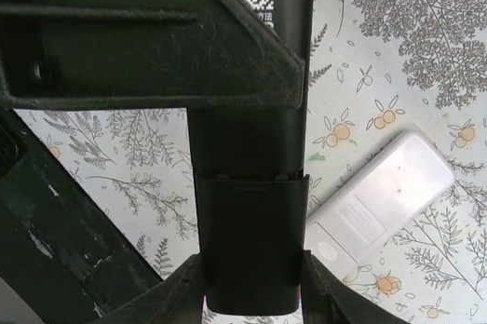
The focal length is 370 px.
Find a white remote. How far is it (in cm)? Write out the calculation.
Location: (409, 174)
Edges: (352, 177), (399, 230)
Span in the image = √((399 − 352)² + (230 − 177)²) = 71 px
Real span ≈ 5.4 cm
Distance from the camera = focal length × real span ÷ span in the image = 370 × 5.4 ÷ 71 = 28.1 cm
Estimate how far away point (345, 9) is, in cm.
26.2
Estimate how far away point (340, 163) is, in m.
0.287
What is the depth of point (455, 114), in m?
0.272
